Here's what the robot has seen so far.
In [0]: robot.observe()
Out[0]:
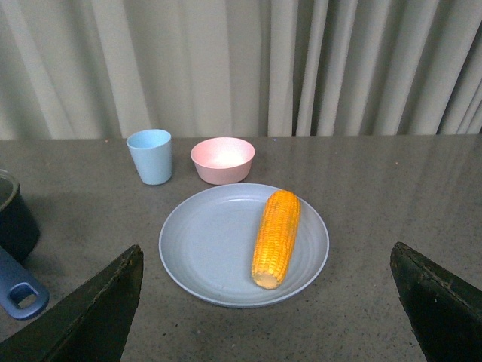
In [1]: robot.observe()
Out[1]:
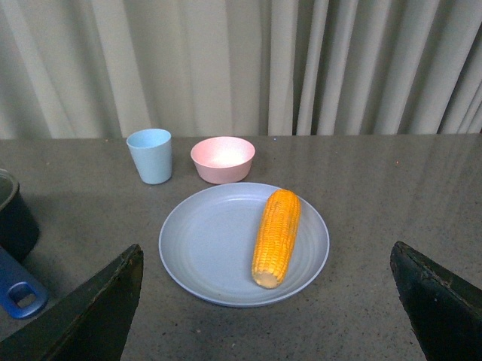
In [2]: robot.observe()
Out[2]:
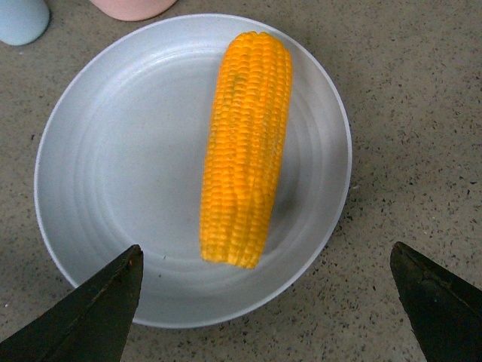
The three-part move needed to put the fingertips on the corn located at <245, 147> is 0.5 centimetres left, 0.1 centimetres up and 8.6 centimetres forward.
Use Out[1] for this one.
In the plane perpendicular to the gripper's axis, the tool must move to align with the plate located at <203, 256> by 5.9 centimetres left and 21.3 centimetres down.
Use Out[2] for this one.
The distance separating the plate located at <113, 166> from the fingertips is 17.7 centimetres.
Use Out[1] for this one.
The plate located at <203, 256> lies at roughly 39.9 centimetres from the camera.
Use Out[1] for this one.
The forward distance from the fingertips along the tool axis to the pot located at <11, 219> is 22.9 centimetres.
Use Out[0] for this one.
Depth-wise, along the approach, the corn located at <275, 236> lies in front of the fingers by 21.2 centimetres.
